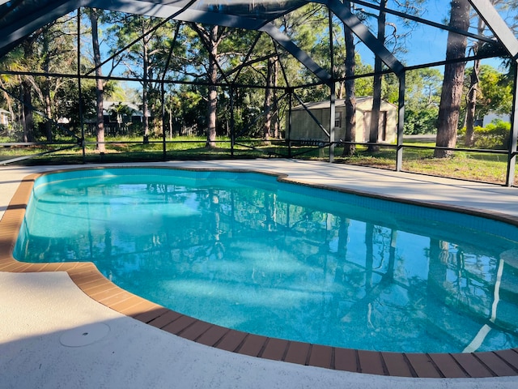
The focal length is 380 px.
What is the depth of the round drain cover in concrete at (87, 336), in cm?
215.2
